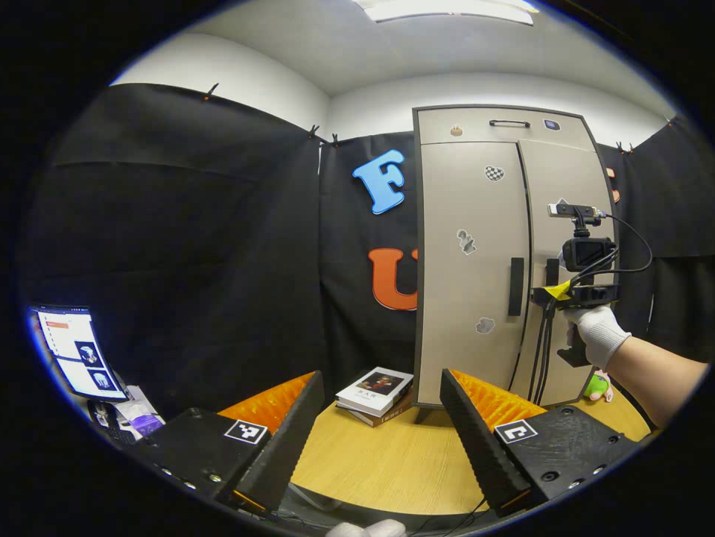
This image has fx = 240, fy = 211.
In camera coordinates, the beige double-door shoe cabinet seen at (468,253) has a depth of 485 millimetres.
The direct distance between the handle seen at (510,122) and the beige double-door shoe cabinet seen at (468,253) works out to 424 millimetres.
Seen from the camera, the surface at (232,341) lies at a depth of 761 millimetres.
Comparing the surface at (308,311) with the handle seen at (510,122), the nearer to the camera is the handle seen at (510,122).
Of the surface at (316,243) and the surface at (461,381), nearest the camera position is the surface at (461,381).
